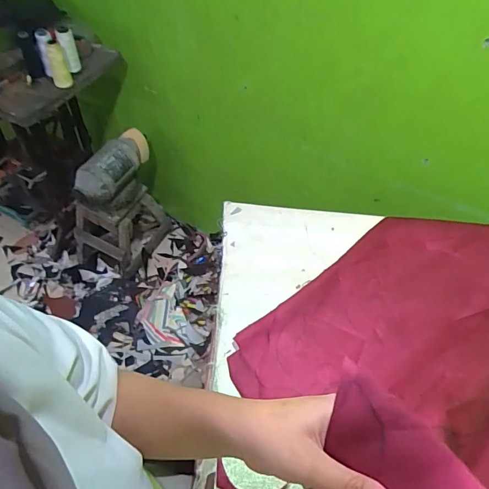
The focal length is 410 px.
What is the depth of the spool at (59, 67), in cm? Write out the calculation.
Endpoints: (50, 40), (66, 88)
Actual size ~ 12.8 cm
Size in the image = sqrt((66 - 50)**2 + (88 - 40)**2) = 51 px
Depth = focal length * actual size / size in the image = 410 * 12.8 / 51 = 102.9 cm
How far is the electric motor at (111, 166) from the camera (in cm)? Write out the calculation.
Endpoints: (77, 198), (142, 133)
Actual size ~ 28.4 cm
Size in the image = sqrt((142 - 77)**2 + (198 - 133)**2) = 92 px
Depth = focal length * actual size / size in the image = 410 * 28.4 / 92 = 126.6 cm
